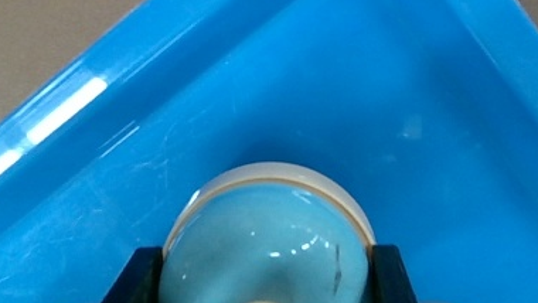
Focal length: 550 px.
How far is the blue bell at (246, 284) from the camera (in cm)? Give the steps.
Physical size ≈ 5.2 cm
Endpoints: (160, 284), (367, 284)
Size in pixels = 367 − 160 = 207 px
Distance = focal length × physical size ÷ size in pixels = 550 × 5.2 ÷ 207 = 13.8 cm
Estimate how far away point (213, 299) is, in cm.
13.1
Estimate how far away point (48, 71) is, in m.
0.180
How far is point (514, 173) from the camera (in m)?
0.176
